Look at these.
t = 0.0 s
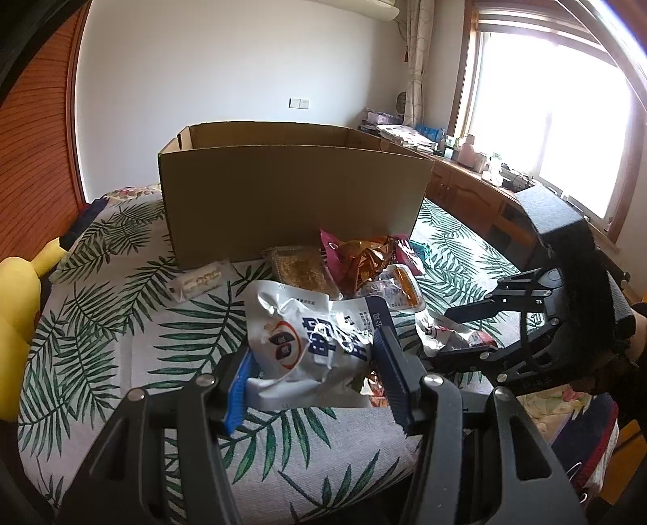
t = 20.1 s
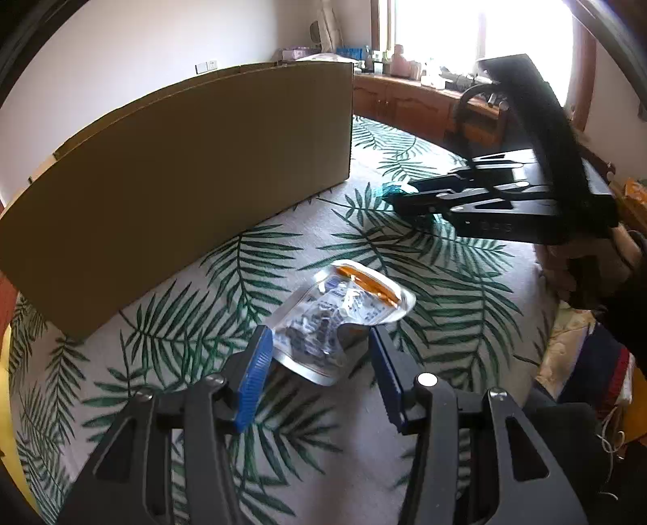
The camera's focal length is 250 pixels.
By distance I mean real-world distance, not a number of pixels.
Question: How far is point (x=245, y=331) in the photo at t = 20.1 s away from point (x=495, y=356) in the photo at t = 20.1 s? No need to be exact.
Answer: The Euclidean distance from point (x=245, y=331) in the photo at t = 20.1 s to point (x=495, y=356) in the photo at t = 20.1 s measures 158 mm.

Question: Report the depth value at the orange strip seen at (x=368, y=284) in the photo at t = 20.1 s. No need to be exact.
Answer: From where the picture was taken, the orange strip seen at (x=368, y=284) in the photo at t = 20.1 s is about 141 mm away.

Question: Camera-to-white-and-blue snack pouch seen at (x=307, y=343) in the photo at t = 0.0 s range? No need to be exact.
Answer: The image puts the white-and-blue snack pouch seen at (x=307, y=343) in the photo at t = 0.0 s at a depth of 95 mm.

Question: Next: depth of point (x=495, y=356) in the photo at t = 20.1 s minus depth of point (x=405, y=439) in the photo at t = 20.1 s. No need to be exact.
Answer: Point (x=495, y=356) in the photo at t = 20.1 s is farther from the camera than point (x=405, y=439) in the photo at t = 20.1 s by 23 mm.

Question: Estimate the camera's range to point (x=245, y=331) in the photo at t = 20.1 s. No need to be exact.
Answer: From the lens, point (x=245, y=331) in the photo at t = 20.1 s is about 141 mm away.

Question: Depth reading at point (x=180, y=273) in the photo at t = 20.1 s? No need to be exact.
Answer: The range from the camera to point (x=180, y=273) in the photo at t = 20.1 s is 170 mm.

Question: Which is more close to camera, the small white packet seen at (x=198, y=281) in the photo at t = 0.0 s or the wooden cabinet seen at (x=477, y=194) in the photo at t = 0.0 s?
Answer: Between the small white packet seen at (x=198, y=281) in the photo at t = 0.0 s and the wooden cabinet seen at (x=477, y=194) in the photo at t = 0.0 s, the one more in the foreground is the small white packet.

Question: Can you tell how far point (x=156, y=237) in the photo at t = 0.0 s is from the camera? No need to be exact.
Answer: The distance between the lens and point (x=156, y=237) in the photo at t = 0.0 s is 269 mm.

